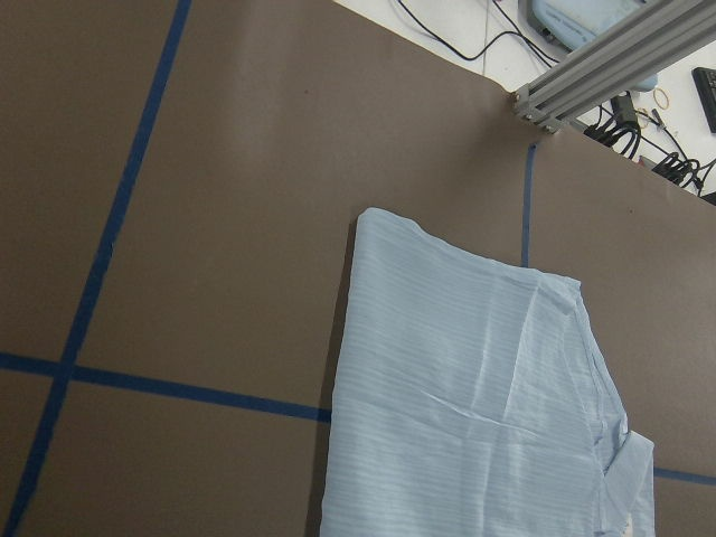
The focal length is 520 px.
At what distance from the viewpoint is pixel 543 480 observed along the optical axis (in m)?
0.51

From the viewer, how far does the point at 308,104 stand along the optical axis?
0.48 metres

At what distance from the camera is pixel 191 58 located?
1.417 feet

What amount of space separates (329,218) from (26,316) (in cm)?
23.9

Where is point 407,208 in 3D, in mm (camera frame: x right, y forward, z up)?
(48, 506, 61)

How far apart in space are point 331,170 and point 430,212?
110 millimetres

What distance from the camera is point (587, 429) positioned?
1.817 ft

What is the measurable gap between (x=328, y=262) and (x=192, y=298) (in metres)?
0.12

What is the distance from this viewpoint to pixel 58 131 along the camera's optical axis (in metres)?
0.37

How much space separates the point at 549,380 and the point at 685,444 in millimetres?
239

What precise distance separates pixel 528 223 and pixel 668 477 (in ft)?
1.12

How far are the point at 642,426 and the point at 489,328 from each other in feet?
0.81

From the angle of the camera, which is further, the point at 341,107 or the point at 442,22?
the point at 442,22

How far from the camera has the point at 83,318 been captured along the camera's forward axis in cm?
35.1

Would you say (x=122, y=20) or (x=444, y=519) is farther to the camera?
(x=444, y=519)

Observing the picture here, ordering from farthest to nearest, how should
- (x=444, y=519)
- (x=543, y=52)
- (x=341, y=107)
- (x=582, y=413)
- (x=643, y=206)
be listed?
(x=543, y=52), (x=643, y=206), (x=582, y=413), (x=341, y=107), (x=444, y=519)

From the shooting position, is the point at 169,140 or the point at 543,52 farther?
the point at 543,52

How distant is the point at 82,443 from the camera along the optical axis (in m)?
0.33

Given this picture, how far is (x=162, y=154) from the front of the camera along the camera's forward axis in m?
0.40

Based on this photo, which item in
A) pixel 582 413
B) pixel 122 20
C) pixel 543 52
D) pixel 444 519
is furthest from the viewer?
pixel 543 52

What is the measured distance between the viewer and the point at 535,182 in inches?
23.78

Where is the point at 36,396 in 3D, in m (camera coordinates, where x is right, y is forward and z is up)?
(-0.204, 0.328, -0.079)

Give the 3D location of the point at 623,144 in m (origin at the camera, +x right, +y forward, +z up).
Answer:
(0.415, 0.814, 0.199)
